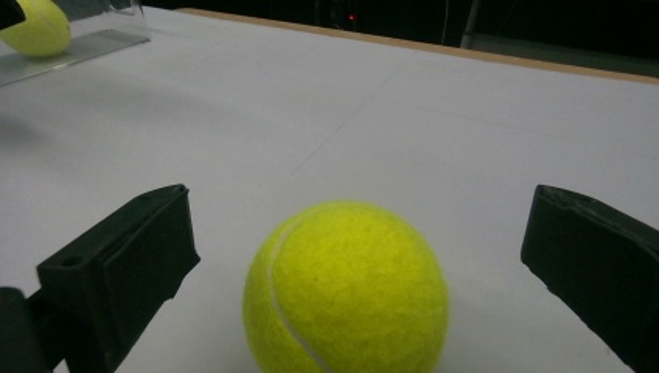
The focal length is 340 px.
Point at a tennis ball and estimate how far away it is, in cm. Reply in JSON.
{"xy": [347, 299], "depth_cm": 8.2}
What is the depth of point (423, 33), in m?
1.531
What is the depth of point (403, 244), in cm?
9.4
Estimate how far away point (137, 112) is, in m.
0.287
